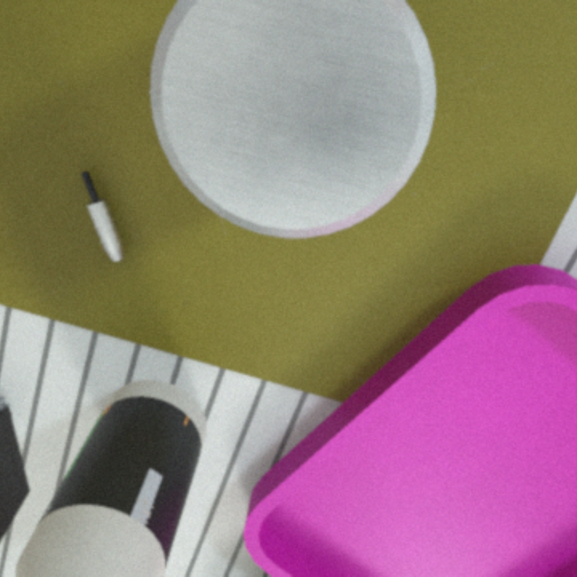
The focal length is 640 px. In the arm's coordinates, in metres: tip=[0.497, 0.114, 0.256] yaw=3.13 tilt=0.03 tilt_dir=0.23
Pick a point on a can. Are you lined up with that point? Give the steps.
Can: pixel (294, 108)
Going straight down, the gripper lands at: (337, 156)
Error right in the picture ≈ -0.009 m
Error up in the picture ≈ 0.039 m
Picture right, in the arm's axes = (cos(yaw), sin(yaw)) = (cos(3.13), sin(3.13)) = (-1.000, 0.012)
Picture up, in the arm's axes = (-sin(yaw), cos(yaw)) = (-0.012, -1.000)
Move = error right · picture right + error up · picture up = -0.009 · (-1.000, 0.012) + 0.039 · (-0.012, -1.000) = (0.009, -0.039) m
New position = tip + move = (0.497, 0.114) + (0.009, -0.039) = (0.506, 0.075) m
Length of the move = √(0.009² + (-0.039)²) = 0.040 m
Lined up (within 0.02 m)? 0.040 ≥ 0.02, so no
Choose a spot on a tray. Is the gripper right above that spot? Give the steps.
Tray: pixel (488, 447)
Going straight down, the gripper lands at: (337, 156)
Error right in the picture ≈ 0.080 m
Error up in the picture ≈ -0.154 m
Picture right, in the arm's axes = (cos(yaw), sin(yaw)) = (cos(3.13), sin(3.13)) = (-1.000, 0.012)
Picture up, in the arm's axes = (-sin(yaw), cos(yaw)) = (-0.012, -1.000)
Move = error right · picture right + error up · picture up = 0.080 · (-1.000, 0.012) + (-0.154) · (-0.012, -1.000) = (-0.078, 0.155) m
New position = tip + move = (0.497, 0.114) + (-0.078, 0.155) = (0.419, 0.269) m
Length of the move = √((-0.078)² + 0.155²) = 0.174 m
Lined up (within 0.02 m)? 0.174 ≥ 0.02, so no
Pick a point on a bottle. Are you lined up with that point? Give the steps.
Bottle: pixel (122, 489)
Going straight down, the gripper lands at: (337, 156)
Error right in the picture ≈ -0.088 m
Error up in the picture ≈ -0.121 m
Picture right, in the arm's axes = (cos(yaw), sin(yaw)) = (cos(3.13), sin(3.13)) = (-1.000, 0.012)
Picture up, in the arm's axes = (-sin(yaw), cos(yaw)) = (-0.012, -1.000)
Move = error right · picture right + error up · picture up = -0.088 · (-1.000, 0.012) + (-0.121) · (-0.012, -1.000) = (0.089, 0.120) m
New position = tip + move = (0.497, 0.114) + (0.089, 0.120) = (0.586, 0.234) m
Length of the move = √(0.089² + 0.120²) = 0.149 m
Lined up (within 0.02 m)? 0.149 ≥ 0.02, so no
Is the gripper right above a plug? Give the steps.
Plug: pixel (103, 221)
Going straight down, the gripper lands at: (337, 156)
Error right in the picture ≈ -0.105 m
Error up in the picture ≈ -0.028 m
Picture right, in the arm's axes = (cos(yaw), sin(yaw)) = (cos(3.13), sin(3.13)) = (-1.000, 0.012)
Picture up, in the arm's axes = (-sin(yaw), cos(yaw)) = (-0.012, -1.000)
Move = error right · picture right + error up · picture up = -0.105 · (-1.000, 0.012) + (-0.028) · (-0.012, -1.000) = (0.105, 0.027) m
New position = tip + move = (0.497, 0.114) + (0.105, 0.027) = (0.602, 0.141) m
Length of the move = √(0.105² + 0.027²) = 0.108 m
Lined up (within 0.02 m)? 0.108 ≥ 0.02, so no
